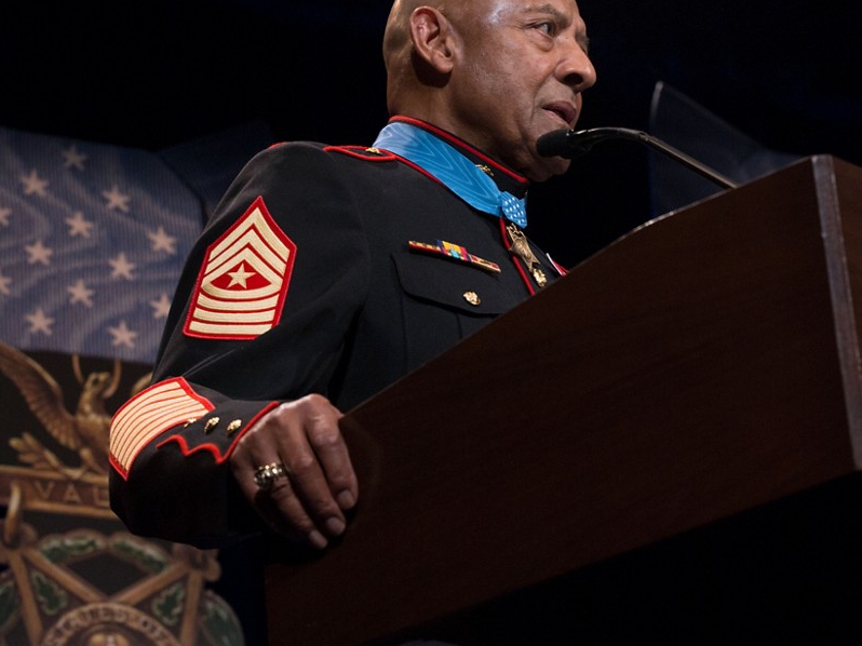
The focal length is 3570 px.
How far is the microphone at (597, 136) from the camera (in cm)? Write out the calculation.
Opposite edges: (536, 146), (736, 183)
Real size across the line of sight ≈ 22.1 cm
Apparent size = sqrt((736 - 536)^2 + (183 - 146)^2) = 203 px
Distance = focal length * real size / apparent size = 3570 * 22.1 / 203 = 388.7 cm
